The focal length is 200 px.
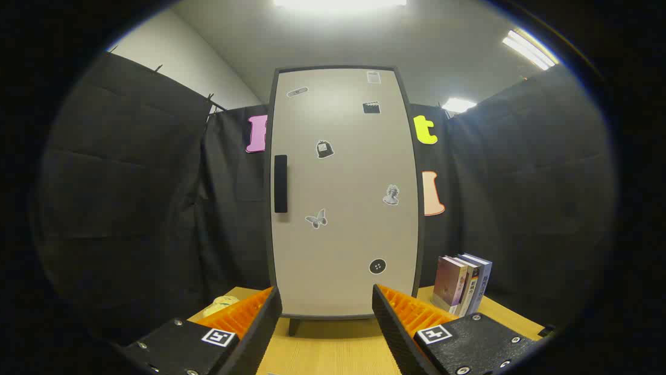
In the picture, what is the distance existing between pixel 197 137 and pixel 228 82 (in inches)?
54.07

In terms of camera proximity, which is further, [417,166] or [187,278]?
[187,278]

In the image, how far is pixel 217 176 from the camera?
1093 mm

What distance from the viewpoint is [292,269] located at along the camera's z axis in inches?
15.63

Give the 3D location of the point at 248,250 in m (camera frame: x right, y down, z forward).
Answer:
(-0.478, 0.399, 0.995)

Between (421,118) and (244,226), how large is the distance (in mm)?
1481

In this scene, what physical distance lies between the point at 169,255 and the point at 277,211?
2.872 ft

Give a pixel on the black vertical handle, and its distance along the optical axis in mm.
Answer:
[280, 183], 416 mm

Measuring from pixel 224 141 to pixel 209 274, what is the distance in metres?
1.005

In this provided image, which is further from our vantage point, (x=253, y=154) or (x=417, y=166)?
(x=253, y=154)

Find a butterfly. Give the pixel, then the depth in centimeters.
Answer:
(317,219), 41.5 centimeters

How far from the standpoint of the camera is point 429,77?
2173 millimetres

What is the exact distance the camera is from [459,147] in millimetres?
1111

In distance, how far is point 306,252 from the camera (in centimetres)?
40.4

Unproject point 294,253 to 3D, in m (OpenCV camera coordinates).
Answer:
(-0.085, 0.165, 0.403)

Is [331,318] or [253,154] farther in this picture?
[253,154]

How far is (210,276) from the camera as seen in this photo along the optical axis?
898 millimetres

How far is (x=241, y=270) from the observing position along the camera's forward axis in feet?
3.152

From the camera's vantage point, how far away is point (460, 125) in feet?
3.611

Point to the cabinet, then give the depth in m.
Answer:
(343,191), 0.423 m
